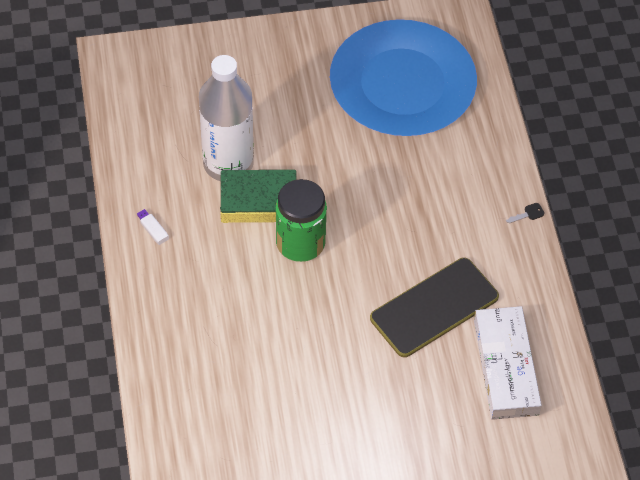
The bottle at pixel (x=226, y=119) sits 2.10 m from the camera.
The camera sees the jar at pixel (x=301, y=220) at a depth of 2.07 m.
The phone at pixel (x=433, y=307) has a depth from the camera of 2.11 m.
The estimated depth of the sponge at pixel (x=251, y=194) from the camera is 2.17 m.
Between pixel (x=508, y=49) and pixel (x=256, y=157), the lens is nearest to pixel (x=256, y=157).
